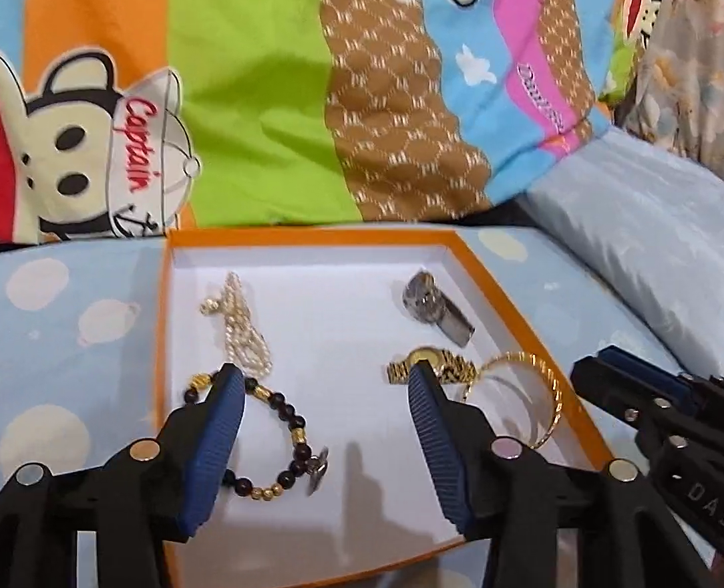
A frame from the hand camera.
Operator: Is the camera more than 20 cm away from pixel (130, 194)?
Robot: Yes.
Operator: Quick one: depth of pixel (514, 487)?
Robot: Roughly 6.6 cm from the viewpoint.
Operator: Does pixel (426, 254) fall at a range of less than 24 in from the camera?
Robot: Yes.
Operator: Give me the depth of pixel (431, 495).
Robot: 17.8 cm.
